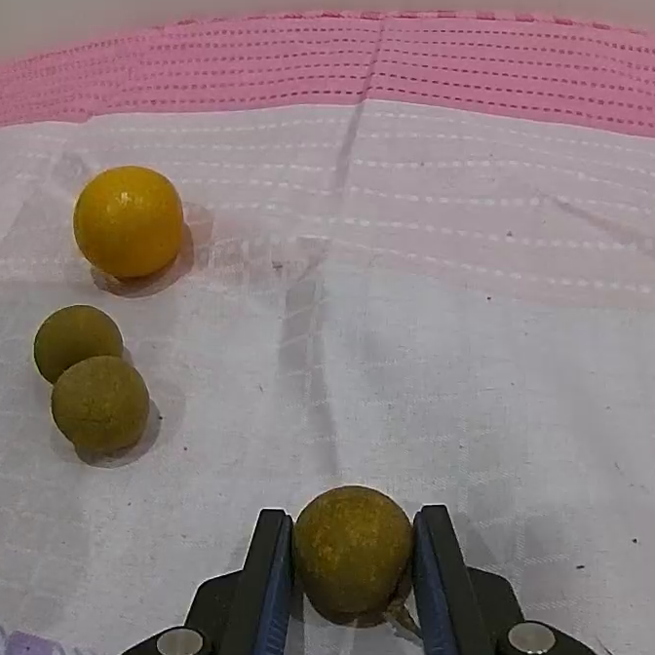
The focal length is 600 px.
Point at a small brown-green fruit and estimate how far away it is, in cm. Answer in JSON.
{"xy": [351, 533], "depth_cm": 10.7}
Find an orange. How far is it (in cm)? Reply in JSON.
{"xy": [129, 208], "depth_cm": 16.8}
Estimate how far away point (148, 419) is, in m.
0.152
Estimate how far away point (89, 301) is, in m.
0.184
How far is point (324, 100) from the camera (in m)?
0.265
